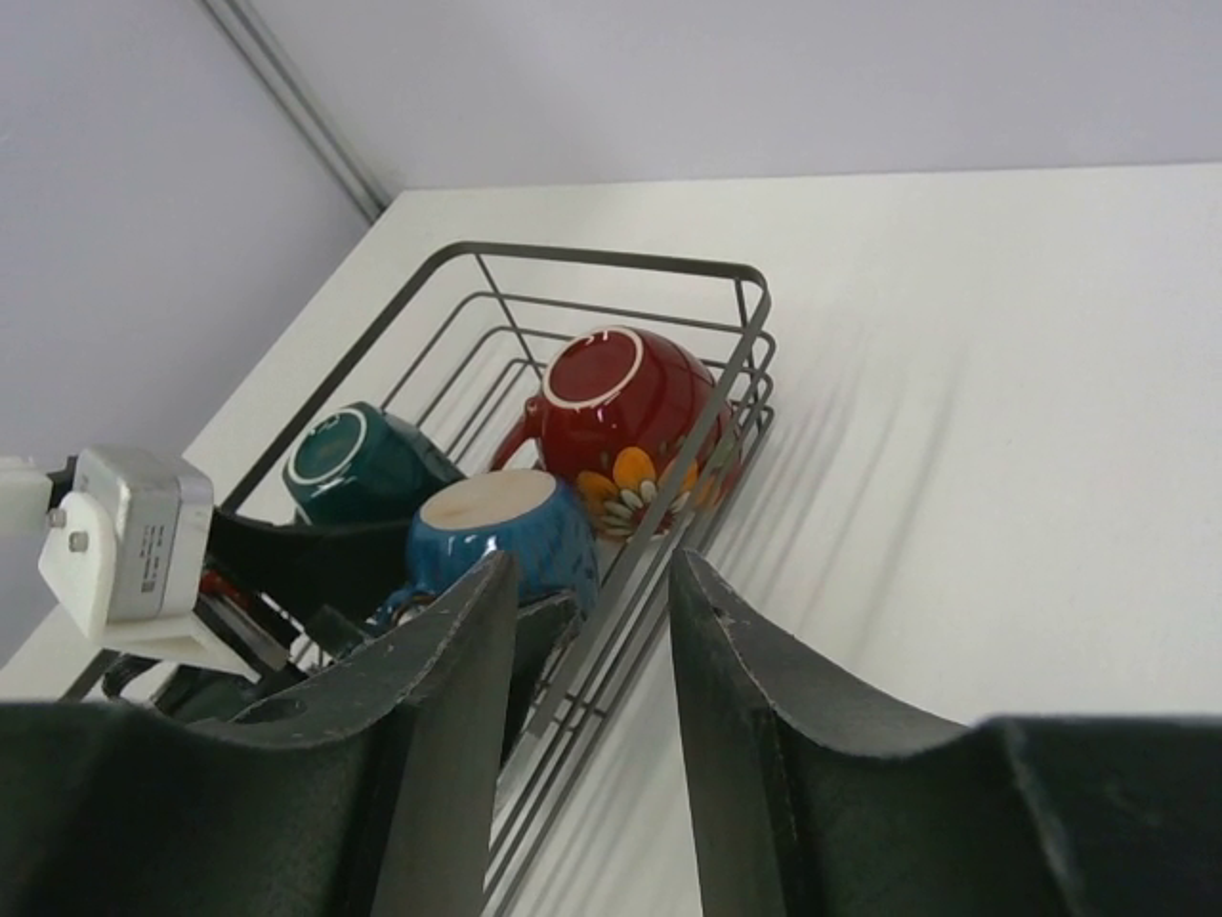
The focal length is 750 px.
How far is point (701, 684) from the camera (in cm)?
10.4
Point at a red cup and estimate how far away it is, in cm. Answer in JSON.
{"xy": [621, 400], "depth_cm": 35.7}
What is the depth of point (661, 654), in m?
0.387
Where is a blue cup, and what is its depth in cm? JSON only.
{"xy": [520, 511], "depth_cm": 31.5}
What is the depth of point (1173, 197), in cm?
42.8
